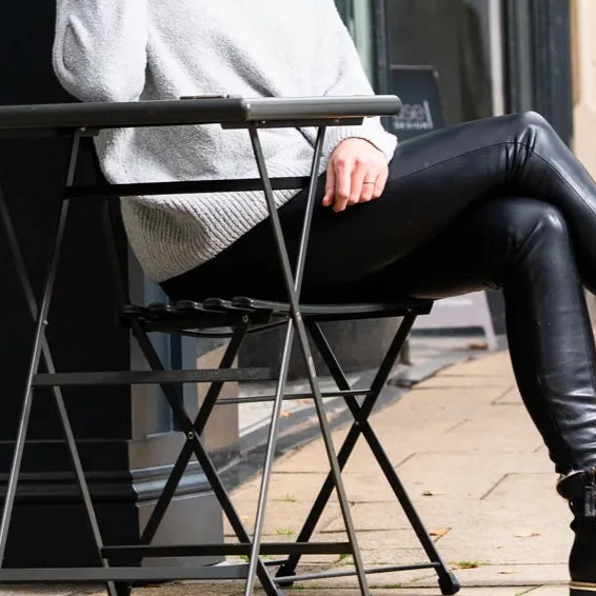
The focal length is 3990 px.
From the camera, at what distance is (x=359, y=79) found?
746cm

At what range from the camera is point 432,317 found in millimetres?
14203

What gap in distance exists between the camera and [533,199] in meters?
7.00

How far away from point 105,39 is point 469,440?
12.6ft

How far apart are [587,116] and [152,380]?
31.5 ft

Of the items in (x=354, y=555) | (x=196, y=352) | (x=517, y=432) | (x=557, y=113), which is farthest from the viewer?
(x=557, y=113)

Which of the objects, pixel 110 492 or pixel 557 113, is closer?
pixel 110 492

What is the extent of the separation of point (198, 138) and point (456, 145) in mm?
459

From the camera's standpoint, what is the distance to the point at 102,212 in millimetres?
7462

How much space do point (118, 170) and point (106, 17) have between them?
1.02 ft

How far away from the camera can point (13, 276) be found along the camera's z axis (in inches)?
310

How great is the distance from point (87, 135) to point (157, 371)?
499 millimetres

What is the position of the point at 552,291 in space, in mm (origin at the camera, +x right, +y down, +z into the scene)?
(439, -12, 6899)

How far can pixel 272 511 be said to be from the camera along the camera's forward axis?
8.95m

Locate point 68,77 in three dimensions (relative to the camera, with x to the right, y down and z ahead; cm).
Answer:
(-40, -38, 690)

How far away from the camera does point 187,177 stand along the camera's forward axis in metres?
7.09

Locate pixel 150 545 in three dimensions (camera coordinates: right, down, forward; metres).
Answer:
(-0.26, 0.44, 7.05)

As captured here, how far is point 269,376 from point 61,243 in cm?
126

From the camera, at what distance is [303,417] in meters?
11.3

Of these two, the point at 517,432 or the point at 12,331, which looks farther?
the point at 517,432

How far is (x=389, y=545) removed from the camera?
318 inches

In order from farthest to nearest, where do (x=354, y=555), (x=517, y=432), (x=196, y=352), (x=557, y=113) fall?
(x=557, y=113) → (x=517, y=432) → (x=196, y=352) → (x=354, y=555)

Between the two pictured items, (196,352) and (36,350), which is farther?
(196,352)
